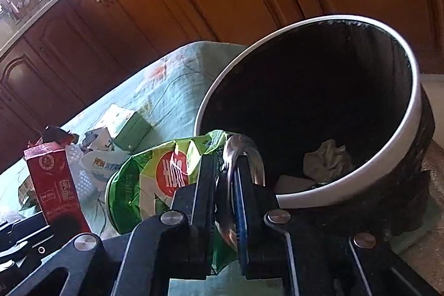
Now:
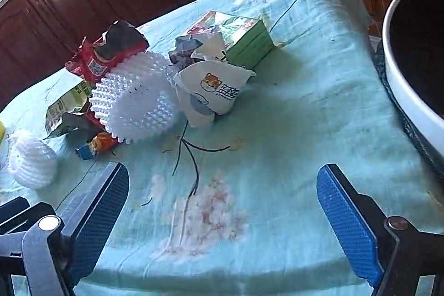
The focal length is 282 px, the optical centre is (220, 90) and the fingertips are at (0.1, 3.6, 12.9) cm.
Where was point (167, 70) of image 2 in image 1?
[80, 156]
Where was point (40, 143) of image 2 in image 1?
[17, 214]
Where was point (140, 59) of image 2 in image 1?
[67, 150]
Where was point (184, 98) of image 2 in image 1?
[90, 174]
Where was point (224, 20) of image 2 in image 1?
[117, 112]
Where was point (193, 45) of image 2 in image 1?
[92, 138]
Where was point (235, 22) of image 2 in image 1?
[123, 113]
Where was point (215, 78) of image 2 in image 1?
[101, 160]
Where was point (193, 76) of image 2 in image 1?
[89, 160]
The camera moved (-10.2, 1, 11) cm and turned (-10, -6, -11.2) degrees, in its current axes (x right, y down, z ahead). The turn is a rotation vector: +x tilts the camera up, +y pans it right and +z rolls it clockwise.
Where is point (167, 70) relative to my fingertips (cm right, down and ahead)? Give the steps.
In image 1: (80, 156)
Lens distortion: too large to triangulate
Depth by eye ≈ 21.8 cm
Right of the camera = (x - centre x) · depth / focal length = (167 - 220) · 21.8 / 282 = -4.1 cm
Down from the camera = (y - centre y) · depth / focal length = (70 - 90) · 21.8 / 282 = -1.5 cm
Offset = (right, down, depth) - fingertips = (-4.1, -1.5, 21.8) - (0.1, 3.6, 12.9) = (-4.2, -5.1, 8.9) cm
Between the fingers? no
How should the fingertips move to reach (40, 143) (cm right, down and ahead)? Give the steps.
In image 1: (17, 214)
Lens distortion: too large to triangulate
Depth by eye ≈ 27.4 cm
Right of the camera ≈ -20.9 cm
Down from the camera ≈ 6.2 cm
Offset = (right, down, depth) - fingertips = (-20.9, 6.2, 27.4) - (0.1, 3.6, 12.9) = (-21.0, 2.6, 14.5) cm
Between the fingers? no
